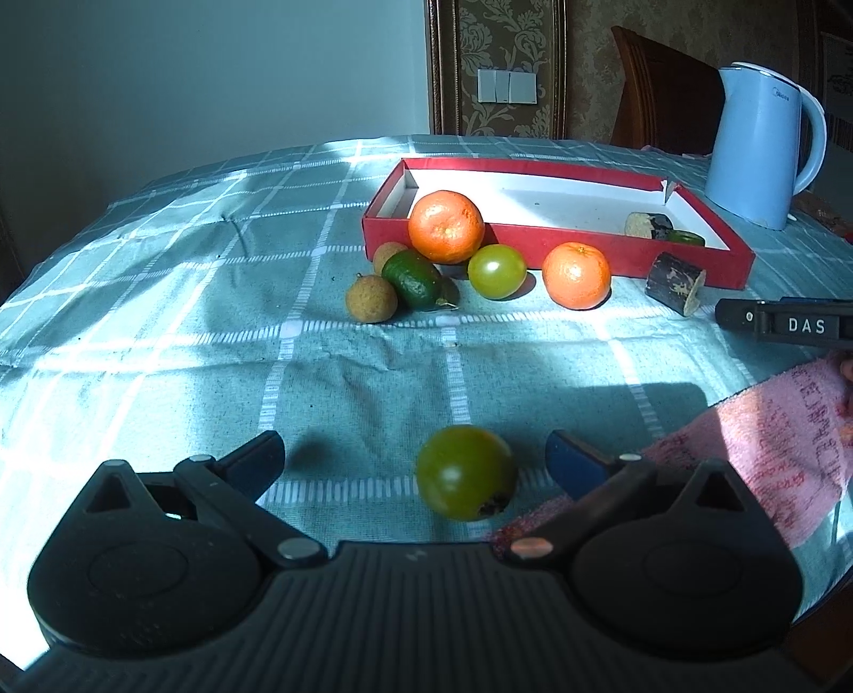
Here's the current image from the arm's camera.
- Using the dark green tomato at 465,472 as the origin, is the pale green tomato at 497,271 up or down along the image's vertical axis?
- up
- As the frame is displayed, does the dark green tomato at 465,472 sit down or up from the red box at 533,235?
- down
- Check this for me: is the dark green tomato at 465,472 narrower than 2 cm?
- no
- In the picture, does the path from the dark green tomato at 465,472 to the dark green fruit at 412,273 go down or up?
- up
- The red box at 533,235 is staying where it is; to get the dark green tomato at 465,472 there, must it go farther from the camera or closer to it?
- farther
